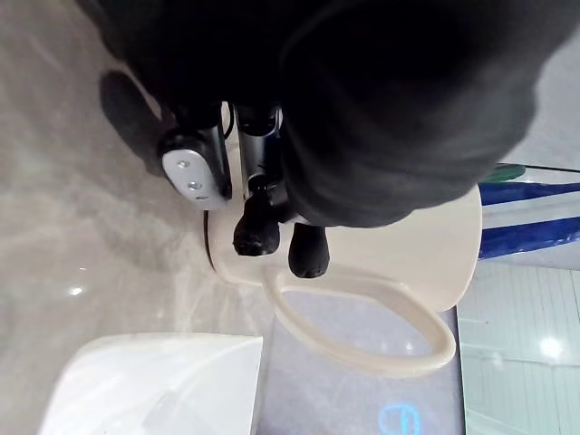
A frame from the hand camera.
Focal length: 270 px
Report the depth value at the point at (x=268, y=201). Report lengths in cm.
approx. 10.6cm
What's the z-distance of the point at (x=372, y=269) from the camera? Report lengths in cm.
approx. 14.3cm
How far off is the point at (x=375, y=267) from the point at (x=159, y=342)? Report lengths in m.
approx. 0.101m
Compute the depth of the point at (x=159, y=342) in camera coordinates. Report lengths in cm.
approx. 8.7cm
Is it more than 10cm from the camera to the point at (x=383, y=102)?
no
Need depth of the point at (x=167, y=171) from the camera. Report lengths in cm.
approx. 8.7cm
